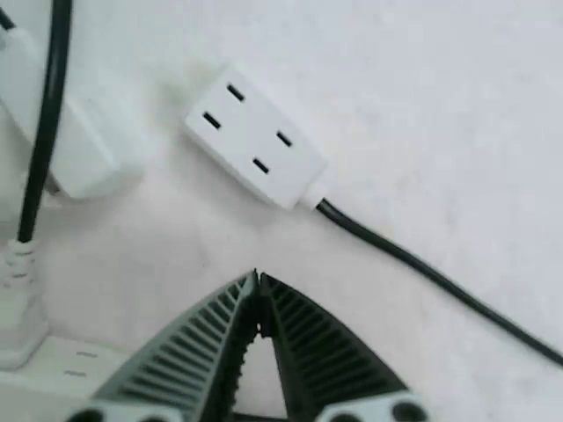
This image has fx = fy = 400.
- the white outlet block near column 256, row 141–the strip near column 62, row 364 distance (mm): 100
- camera-to-white plug near column 18, row 303 distance (mm): 126
- deeper of the spot at column 434, row 81 and the spot at column 29, row 121: spot at column 434, row 81
- extra depth of the spot at column 511, row 250 over the spot at column 214, row 305 (mm): 58
- distance from camera to the white outlet block near column 256, row 141 (mm): 136
- farther target (the spot at column 64, row 386, the spot at column 241, row 192): spot at column 241, row 192
